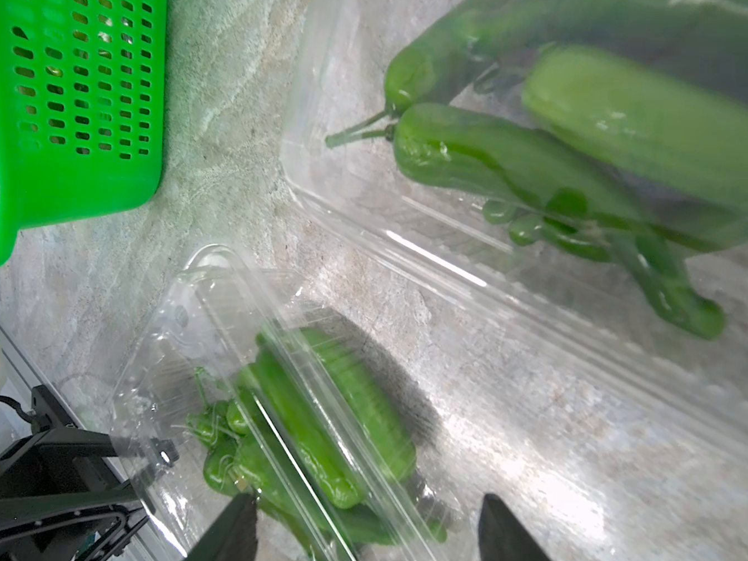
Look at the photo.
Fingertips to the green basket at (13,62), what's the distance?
Roughly 22.4 centimeters.
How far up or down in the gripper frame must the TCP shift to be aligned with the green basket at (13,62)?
10.2 centimeters up.
